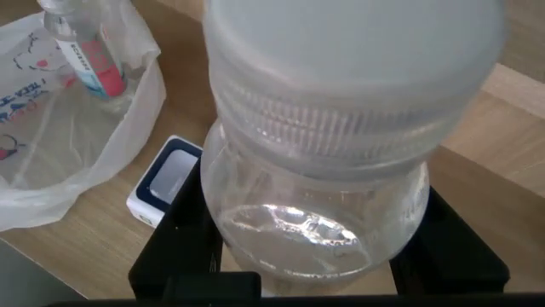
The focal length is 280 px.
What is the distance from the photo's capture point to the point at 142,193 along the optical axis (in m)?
0.337

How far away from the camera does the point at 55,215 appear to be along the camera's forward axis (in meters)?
0.355

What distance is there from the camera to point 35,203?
0.282 meters

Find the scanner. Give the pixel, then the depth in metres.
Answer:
[164,181], 0.344 metres

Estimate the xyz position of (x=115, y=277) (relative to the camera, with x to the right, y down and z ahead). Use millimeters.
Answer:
(-196, 156, 344)

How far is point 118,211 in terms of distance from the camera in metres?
0.379

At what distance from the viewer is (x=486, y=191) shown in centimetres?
47.4

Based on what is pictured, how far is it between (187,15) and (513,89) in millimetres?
558

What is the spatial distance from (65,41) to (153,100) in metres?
0.115

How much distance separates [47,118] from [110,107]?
0.295 ft

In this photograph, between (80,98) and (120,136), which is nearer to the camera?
(120,136)

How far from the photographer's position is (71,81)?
45.2cm

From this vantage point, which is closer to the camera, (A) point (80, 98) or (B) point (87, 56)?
(B) point (87, 56)

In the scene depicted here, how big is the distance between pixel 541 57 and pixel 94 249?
1.718 ft

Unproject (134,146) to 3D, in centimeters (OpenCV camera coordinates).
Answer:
(-17.7, -0.8, 35.8)

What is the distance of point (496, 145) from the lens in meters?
0.444

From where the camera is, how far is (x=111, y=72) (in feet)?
1.243
